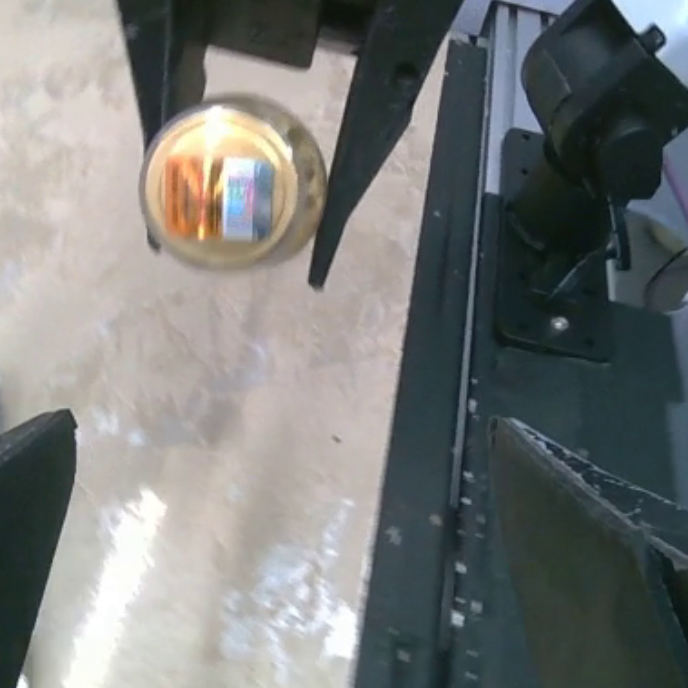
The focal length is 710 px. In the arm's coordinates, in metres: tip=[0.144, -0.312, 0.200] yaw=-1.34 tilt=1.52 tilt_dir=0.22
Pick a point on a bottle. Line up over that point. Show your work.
Bottle: pixel (235, 186)
Going straight down, the gripper lands at: (245, 661)
Offset right in the picture ~ -0.013 m
Offset up in the picture ~ 0.054 m
Picture right, in the arm's axes = (cos(yaw), sin(yaw)) = (cos(-1.34), sin(-1.34)) = (0.229, -0.973)
Picture up, in the arm's axes = (-sin(yaw), cos(yaw)) = (0.973, 0.229)
Move = offset right * picture right + offset up * picture up = -0.013 * (0.229, -0.973) + 0.054 * (0.973, 0.229) = (0.050, 0.025) m
Goal = tip + move = (0.144, -0.312) + (0.050, 0.025) = (0.194, -0.287) m
Length of the move = sqrt(0.050**2 + 0.025**2) = 0.056 m
Already lined up (within 0.02 m)? 0.056 >= 0.02, so no
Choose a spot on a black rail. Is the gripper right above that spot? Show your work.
Black rail: pixel (452, 425)
Going straight down, the gripper lands at: (245, 661)
Offset right in the picture ~ 0.105 m
Offset up in the picture ~ 0.121 m
Picture right, in the arm's axes = (cos(yaw), sin(yaw)) = (cos(-1.34), sin(-1.34)) = (0.229, -0.973)
Picture up, in the arm's axes = (-sin(yaw), cos(yaw)) = (0.973, 0.229)
Move = offset right * picture right + offset up * picture up = 0.105 * (0.229, -0.973) + 0.121 * (0.973, 0.229) = (0.142, -0.074) m
Goal = tip + move = (0.144, -0.312) + (0.142, -0.074) = (0.286, -0.386) m
Length of the move = sqrt(0.142**2 + (-0.074)**2) = 0.160 m
Lined up (within 0.02 m)? 0.160 >= 0.02, so no
